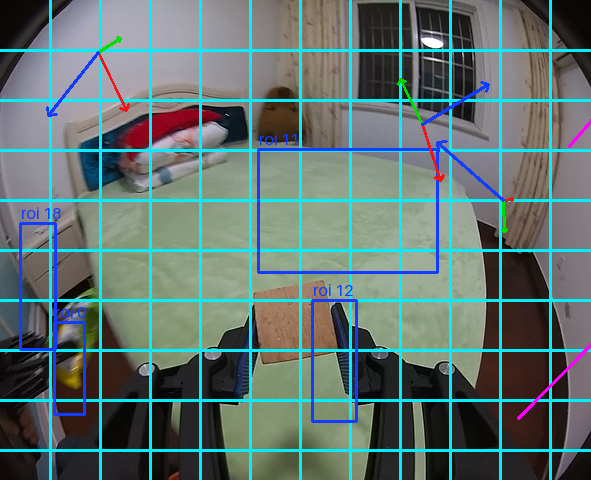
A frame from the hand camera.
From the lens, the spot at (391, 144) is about 1925mm away.
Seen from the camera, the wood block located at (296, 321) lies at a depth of 97mm.
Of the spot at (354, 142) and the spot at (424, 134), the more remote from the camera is the spot at (354, 142).
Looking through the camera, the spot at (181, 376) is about 65mm away.
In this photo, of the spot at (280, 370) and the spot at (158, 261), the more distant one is the spot at (158, 261).
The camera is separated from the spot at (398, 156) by 1939mm.
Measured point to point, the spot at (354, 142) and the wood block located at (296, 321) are 2461mm apart.
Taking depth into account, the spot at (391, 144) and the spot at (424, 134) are 368mm apart.
